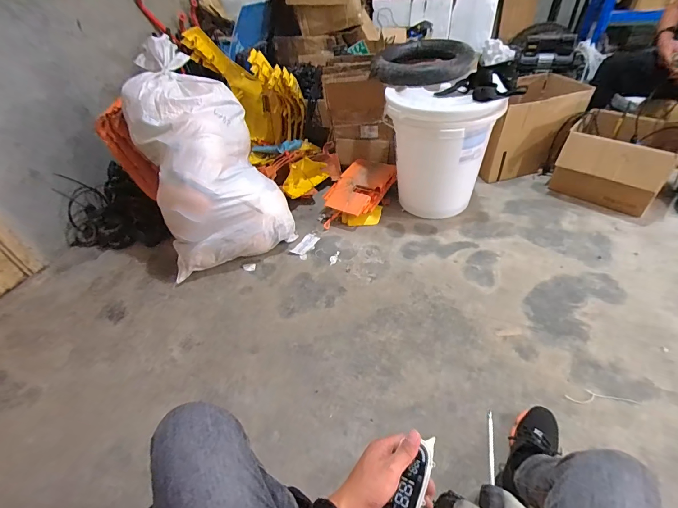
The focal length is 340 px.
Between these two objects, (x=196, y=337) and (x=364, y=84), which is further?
(x=364, y=84)

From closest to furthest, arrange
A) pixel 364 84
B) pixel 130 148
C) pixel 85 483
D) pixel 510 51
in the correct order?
pixel 85 483, pixel 130 148, pixel 364 84, pixel 510 51

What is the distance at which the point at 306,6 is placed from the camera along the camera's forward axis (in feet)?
5.696

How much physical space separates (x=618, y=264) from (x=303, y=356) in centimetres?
124.9

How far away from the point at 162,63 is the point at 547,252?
1.594m

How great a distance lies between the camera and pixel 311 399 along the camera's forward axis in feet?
3.375

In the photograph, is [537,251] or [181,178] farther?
[537,251]

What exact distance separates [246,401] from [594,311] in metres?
1.202

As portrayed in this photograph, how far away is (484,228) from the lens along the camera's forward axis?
1.508 m

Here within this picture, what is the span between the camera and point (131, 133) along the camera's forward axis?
42.26 inches

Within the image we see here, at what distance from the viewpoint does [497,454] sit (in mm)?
878

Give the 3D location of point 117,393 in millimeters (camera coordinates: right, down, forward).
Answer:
(-767, 485, 1163)

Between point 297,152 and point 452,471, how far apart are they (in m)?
1.356

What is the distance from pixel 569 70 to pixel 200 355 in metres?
2.386

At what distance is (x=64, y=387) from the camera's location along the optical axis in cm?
120.8

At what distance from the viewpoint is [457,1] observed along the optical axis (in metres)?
2.185

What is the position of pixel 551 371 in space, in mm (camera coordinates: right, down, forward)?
(645, 358, 1030)

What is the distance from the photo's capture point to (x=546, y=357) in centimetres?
106.5

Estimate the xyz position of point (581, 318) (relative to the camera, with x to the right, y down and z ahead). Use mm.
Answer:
(822, 219, 1149)

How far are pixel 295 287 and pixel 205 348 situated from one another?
39.5cm

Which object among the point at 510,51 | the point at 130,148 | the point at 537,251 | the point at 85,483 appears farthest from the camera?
the point at 510,51

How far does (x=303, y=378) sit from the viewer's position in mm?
1078
